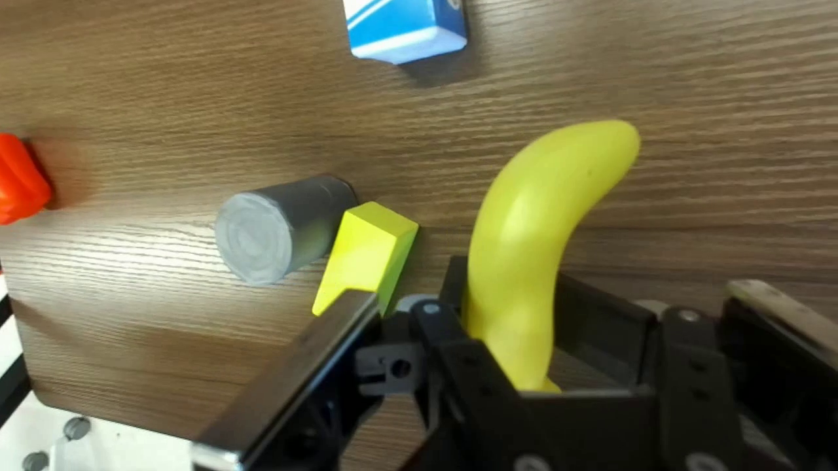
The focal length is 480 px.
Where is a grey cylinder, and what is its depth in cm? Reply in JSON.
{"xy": [287, 225], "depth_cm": 20.9}
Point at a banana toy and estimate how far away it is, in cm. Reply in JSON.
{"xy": [529, 216], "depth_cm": 14.0}
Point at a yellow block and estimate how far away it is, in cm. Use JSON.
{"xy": [359, 252], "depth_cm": 23.5}
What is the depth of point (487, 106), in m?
0.230
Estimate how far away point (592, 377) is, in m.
0.238
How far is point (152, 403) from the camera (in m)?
0.372
